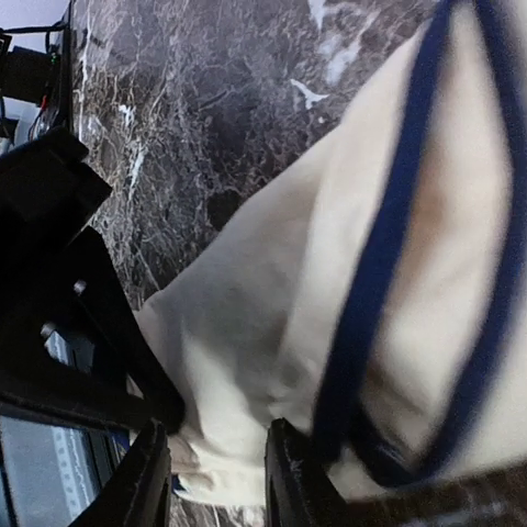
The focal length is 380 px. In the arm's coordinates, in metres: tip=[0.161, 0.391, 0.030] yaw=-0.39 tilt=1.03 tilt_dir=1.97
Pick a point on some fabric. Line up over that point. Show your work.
Fabric: at (239, 329)
Where the gripper would land: (263, 442)
Error right in the picture ≈ -0.008 m
Error up in the picture ≈ 0.035 m
Picture right, in the arm's axes = (cos(yaw), sin(yaw)) = (cos(-0.39), sin(-0.39)) = (0.925, -0.380)
Picture up, in the arm's axes = (-sin(yaw), cos(yaw)) = (0.380, 0.925)
Move = error right · picture right + error up · picture up = -0.008 · (0.925, -0.380) + 0.035 · (0.380, 0.925) = (0.006, 0.035) m
Goal = tip + move = (0.161, 0.391) + (0.006, 0.035) = (0.167, 0.426) m
Length of the move = √(0.006² + 0.035²) = 0.036 m
Lined up already (within 0.02 m)? 0.036 ≥ 0.02, so no
